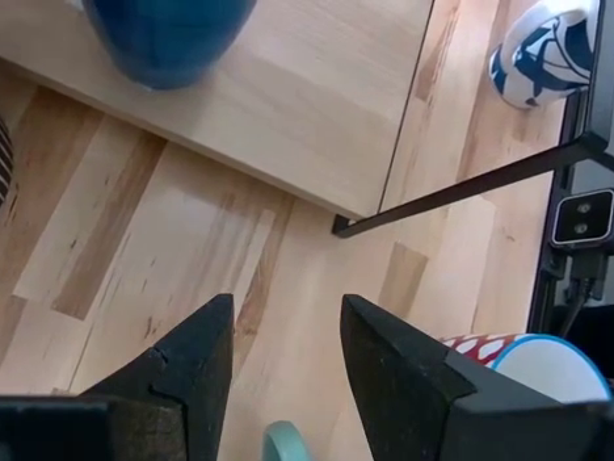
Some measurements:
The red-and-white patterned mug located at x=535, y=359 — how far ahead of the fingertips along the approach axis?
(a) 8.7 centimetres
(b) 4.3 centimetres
a
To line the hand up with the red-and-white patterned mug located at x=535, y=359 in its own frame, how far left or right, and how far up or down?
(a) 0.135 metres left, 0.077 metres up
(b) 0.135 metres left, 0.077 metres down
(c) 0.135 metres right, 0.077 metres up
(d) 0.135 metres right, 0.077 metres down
d
